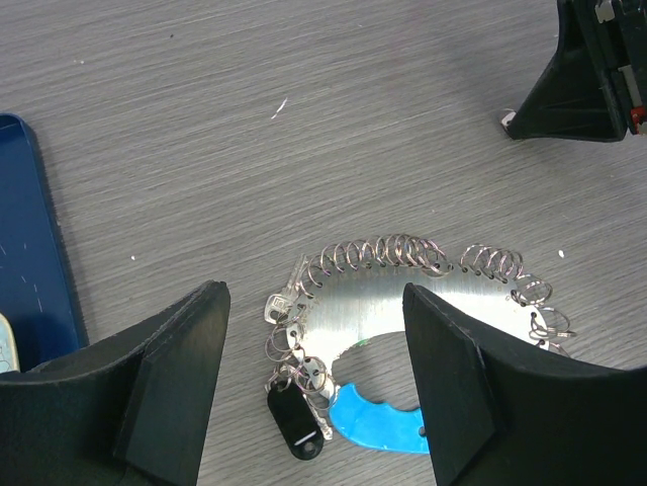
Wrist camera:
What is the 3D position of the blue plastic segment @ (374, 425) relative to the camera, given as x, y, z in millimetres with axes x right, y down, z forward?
[30, 109, 239]
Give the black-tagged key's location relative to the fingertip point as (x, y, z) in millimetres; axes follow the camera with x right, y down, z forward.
[-11, 93, 88]
